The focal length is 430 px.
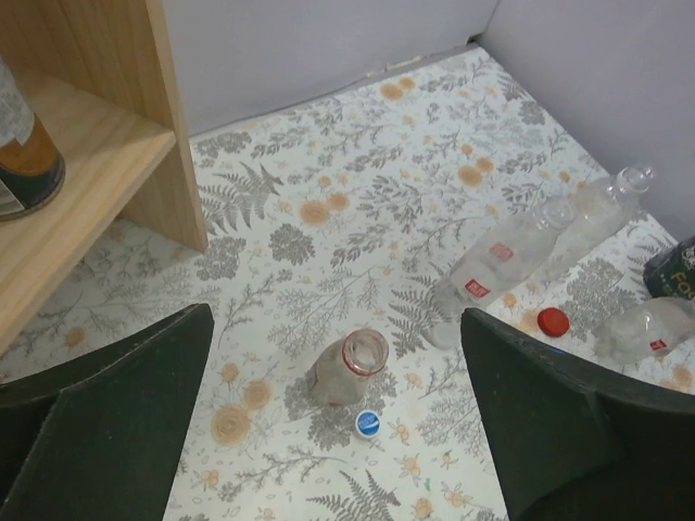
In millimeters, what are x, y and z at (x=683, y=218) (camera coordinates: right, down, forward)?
(571, -76, 697)

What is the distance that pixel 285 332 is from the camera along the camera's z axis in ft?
1.66

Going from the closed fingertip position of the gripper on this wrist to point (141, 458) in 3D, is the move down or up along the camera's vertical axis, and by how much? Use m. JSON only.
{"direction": "down", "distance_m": 0.028}

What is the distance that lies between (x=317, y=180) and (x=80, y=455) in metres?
0.56

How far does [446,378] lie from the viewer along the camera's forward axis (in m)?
0.51

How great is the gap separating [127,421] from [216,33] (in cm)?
54.4

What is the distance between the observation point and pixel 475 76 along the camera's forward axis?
786 millimetres

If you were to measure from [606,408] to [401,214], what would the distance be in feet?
1.81

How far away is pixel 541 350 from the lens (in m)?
0.10

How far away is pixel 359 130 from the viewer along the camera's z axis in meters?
0.67

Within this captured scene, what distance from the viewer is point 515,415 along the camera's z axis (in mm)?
104

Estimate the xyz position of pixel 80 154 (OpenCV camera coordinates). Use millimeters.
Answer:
(-196, -83, 320)

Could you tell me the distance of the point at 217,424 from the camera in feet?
1.47

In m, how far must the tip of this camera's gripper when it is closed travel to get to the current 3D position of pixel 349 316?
0.38

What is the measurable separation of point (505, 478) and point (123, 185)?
0.31 metres

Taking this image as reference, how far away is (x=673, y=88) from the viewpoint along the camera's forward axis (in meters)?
0.64

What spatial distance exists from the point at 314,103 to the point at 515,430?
0.66m

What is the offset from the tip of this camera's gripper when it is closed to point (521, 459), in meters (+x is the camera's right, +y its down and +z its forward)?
(0.045, 0.029, -0.049)

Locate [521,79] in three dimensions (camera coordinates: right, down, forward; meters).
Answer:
(0.359, -0.363, 0.829)

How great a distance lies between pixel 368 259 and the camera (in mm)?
569

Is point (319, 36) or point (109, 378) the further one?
point (319, 36)

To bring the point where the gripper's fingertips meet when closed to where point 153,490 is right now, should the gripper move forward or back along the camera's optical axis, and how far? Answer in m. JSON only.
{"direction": "back", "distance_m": 0.043}

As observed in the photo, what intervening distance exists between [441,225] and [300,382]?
0.990 ft

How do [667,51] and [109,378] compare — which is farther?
[667,51]

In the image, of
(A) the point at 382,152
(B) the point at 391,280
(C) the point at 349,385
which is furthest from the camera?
(A) the point at 382,152

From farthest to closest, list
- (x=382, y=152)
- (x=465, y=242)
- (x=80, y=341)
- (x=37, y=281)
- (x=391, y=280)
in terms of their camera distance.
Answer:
(x=382, y=152) → (x=465, y=242) → (x=391, y=280) → (x=80, y=341) → (x=37, y=281)
